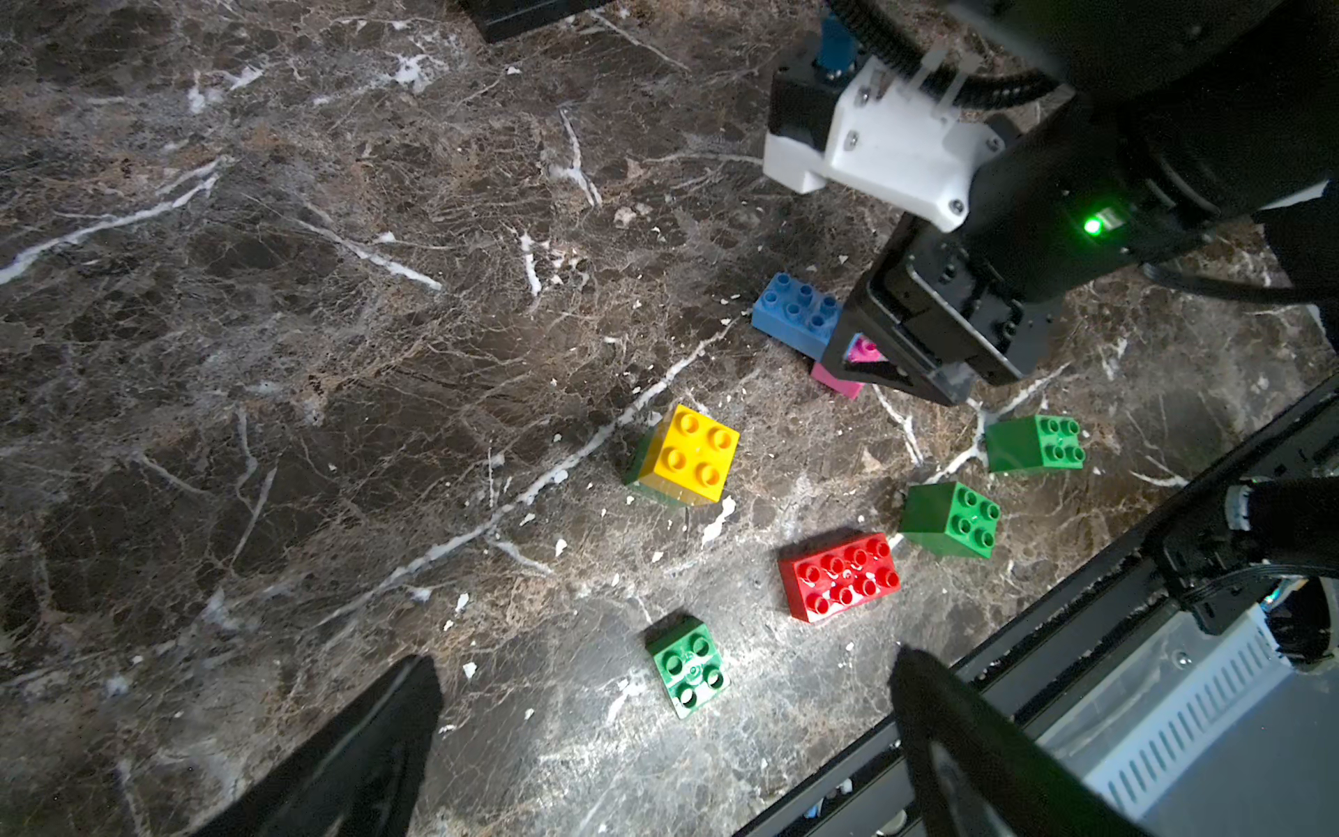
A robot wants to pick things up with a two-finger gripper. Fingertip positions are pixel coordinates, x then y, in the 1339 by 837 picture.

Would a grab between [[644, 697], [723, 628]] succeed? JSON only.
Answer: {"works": true}

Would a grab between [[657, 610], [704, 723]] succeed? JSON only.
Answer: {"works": true}

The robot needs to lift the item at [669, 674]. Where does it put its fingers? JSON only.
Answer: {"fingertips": [[642, 691], [726, 634]]}

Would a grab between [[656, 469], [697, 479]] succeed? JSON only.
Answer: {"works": false, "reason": "too_narrow"}

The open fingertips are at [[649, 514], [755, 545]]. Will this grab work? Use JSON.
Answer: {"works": false, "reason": "slips"}

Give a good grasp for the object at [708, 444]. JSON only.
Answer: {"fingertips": [[630, 438], [729, 484]]}

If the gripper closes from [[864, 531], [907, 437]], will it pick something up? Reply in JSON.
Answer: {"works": false, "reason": "misses"}

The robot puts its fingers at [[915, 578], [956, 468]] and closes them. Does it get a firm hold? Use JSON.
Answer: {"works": true}

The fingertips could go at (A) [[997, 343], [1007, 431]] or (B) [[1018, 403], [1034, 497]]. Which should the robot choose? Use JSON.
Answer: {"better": "B", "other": "finger_hits_object"}

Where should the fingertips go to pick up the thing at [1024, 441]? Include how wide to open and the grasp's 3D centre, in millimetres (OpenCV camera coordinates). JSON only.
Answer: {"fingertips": [[996, 387], [1049, 511]], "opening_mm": 84, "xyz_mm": [253, 27, 324]}

